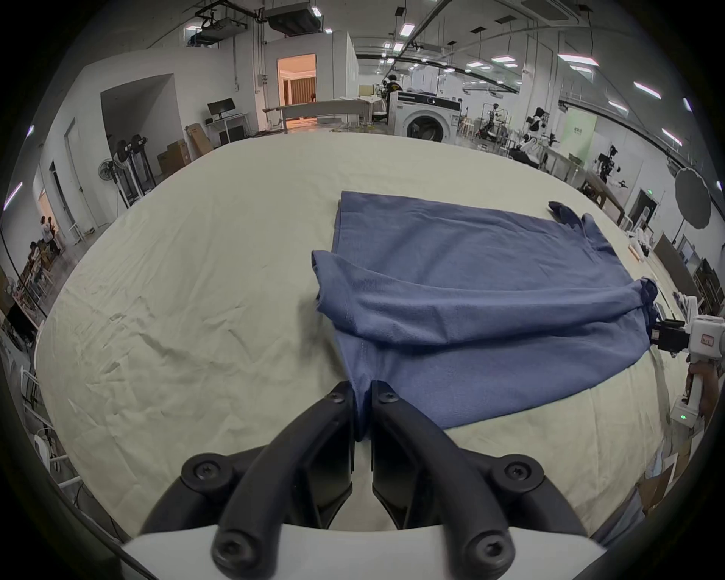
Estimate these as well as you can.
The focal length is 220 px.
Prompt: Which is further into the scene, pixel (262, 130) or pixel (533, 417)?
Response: Pixel (262, 130).

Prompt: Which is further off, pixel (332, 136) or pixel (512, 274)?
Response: Pixel (332, 136).

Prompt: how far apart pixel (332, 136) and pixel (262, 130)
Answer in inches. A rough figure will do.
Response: 245 inches.

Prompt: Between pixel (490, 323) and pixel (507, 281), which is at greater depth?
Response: Pixel (507, 281).

